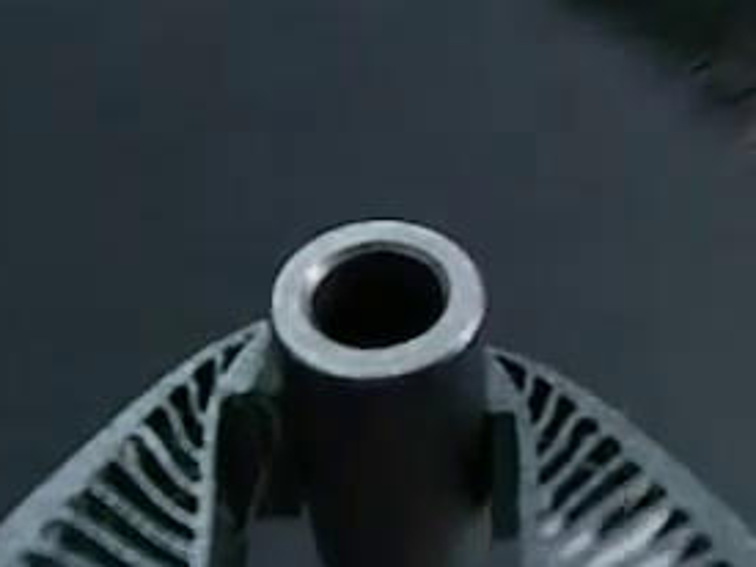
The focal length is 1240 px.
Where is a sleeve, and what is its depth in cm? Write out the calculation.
Pixel: (386, 439)
Edge pixels: (283, 419), (488, 404)
Apparent span = √((488 - 283)² + (419 - 404)²) = 206 px
Actual span ≈ 2.0 cm
Distance = focal length × actual span / apparent span = 1240 × 2.0 / 206 = 12.0 cm
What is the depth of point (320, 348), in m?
0.114
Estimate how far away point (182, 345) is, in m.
0.249
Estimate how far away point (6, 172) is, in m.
0.260
